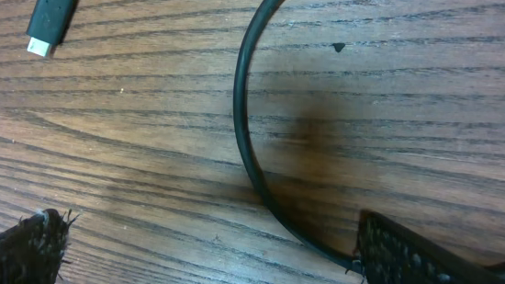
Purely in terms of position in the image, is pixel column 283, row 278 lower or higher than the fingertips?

Lower.

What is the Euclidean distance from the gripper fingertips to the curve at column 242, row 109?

1.6 inches.

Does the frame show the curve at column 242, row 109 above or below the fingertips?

Above.

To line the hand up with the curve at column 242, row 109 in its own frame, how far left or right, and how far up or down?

Right by 0.4 inches, up by 1.1 inches.

